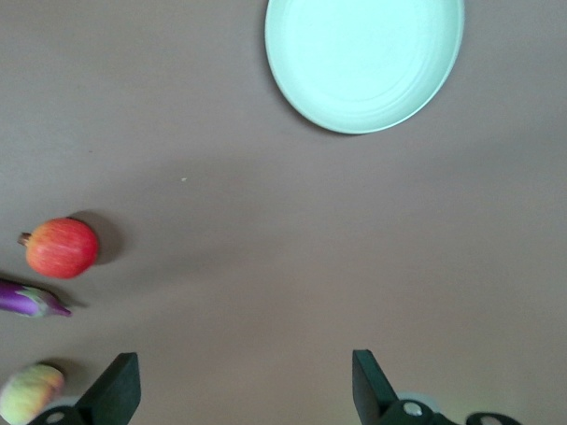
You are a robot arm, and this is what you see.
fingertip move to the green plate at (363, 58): 12.7 centimetres right, then 22.9 centimetres up, then 29.8 centimetres forward
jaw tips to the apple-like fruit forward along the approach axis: 26.7 centimetres
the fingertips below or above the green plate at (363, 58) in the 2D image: below
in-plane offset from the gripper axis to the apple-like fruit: 23.6 centimetres left, then 0.4 centimetres up
